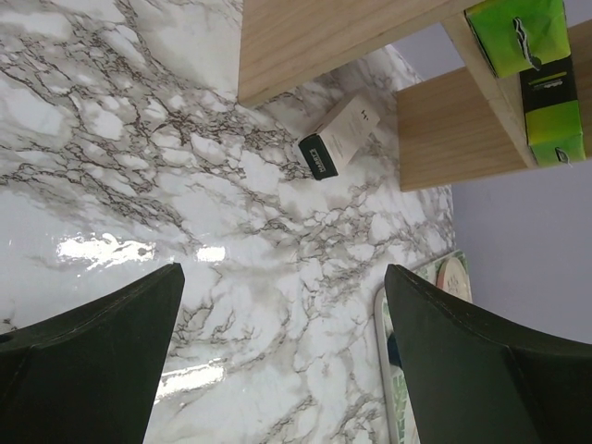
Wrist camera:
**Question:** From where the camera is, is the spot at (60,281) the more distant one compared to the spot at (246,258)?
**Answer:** no

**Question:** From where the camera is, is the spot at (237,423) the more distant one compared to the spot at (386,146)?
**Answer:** no

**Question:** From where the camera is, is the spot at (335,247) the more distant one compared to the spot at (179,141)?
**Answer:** yes

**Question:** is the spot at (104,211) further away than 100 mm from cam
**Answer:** yes

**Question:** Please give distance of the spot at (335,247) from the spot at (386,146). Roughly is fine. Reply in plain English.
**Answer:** 251 mm

